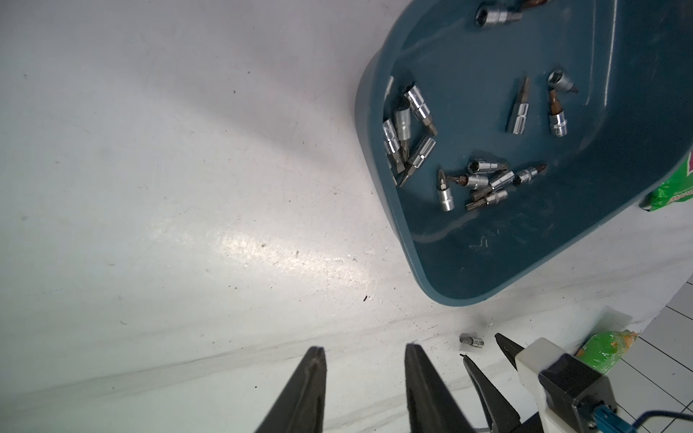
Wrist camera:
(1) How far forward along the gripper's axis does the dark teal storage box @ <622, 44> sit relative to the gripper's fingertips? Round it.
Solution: Approximately 0.17m.
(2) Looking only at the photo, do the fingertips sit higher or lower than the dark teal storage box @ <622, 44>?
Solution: The fingertips are lower in the photo.
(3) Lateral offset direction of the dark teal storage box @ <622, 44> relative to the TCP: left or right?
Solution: The answer is right.
